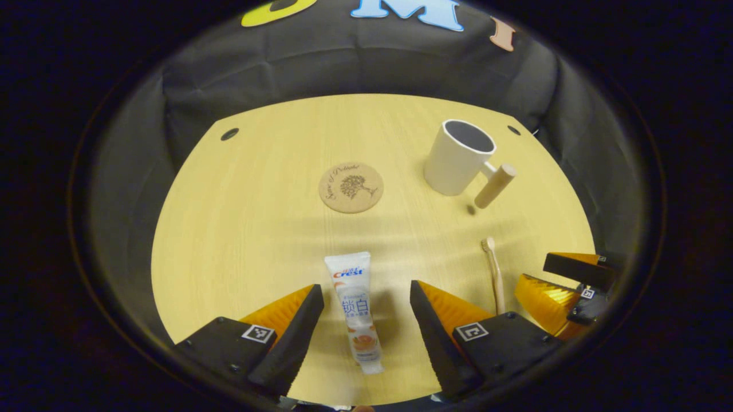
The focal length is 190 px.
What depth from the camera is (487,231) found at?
0.254 m

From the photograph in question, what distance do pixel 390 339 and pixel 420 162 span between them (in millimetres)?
332

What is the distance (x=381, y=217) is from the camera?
0.265m

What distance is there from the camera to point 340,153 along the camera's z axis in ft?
1.095

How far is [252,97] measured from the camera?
484mm

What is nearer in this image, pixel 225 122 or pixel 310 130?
pixel 310 130

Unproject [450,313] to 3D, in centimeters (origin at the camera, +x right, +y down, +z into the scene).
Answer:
(5.4, 7.7, 9.1)

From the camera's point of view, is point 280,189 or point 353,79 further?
point 353,79

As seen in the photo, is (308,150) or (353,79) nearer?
(308,150)

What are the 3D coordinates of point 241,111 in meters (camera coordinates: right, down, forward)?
(-0.515, -0.460, 0.521)

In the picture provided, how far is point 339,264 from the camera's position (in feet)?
0.624

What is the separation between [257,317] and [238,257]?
7.41 inches

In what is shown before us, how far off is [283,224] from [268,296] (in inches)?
4.82

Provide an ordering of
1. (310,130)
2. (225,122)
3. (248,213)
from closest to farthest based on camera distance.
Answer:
(248,213)
(310,130)
(225,122)

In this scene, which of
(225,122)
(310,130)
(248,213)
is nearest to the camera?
(248,213)

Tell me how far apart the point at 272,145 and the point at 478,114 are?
25.87 inches

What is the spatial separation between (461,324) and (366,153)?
331 mm

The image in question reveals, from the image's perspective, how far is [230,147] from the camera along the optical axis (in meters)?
0.356

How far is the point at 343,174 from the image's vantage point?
0.986ft

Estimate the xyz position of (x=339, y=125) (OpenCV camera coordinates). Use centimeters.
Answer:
(-6.2, -22.5, 38.7)

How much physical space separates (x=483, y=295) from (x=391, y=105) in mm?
563

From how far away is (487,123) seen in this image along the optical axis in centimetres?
44.0

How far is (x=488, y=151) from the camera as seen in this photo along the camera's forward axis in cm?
21.3
